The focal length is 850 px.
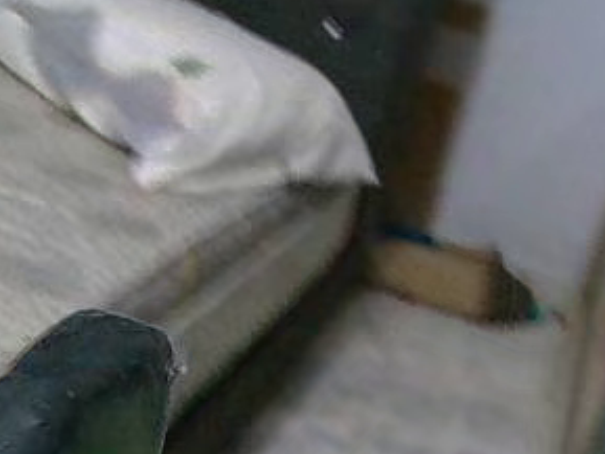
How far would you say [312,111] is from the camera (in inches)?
46.78

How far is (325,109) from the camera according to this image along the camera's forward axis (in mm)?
1204

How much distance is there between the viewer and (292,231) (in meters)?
1.170

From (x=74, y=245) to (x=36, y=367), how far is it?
827mm

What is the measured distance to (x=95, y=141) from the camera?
1.149 m

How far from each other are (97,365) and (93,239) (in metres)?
0.837

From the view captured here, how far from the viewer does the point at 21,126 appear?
1.146 meters

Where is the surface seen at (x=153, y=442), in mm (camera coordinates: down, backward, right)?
(24, -98, -17)

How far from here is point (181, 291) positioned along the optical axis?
0.907m

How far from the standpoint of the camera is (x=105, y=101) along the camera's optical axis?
117.8cm

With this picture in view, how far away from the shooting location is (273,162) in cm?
114.2

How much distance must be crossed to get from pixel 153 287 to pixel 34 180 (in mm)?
235

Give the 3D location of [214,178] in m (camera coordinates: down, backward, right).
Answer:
(-0.058, -1.089, -0.107)

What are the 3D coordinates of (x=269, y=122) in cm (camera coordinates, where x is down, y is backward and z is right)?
(-13.4, -113.5, -4.2)

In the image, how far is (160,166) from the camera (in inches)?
42.02

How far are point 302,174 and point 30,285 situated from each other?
1.527 ft
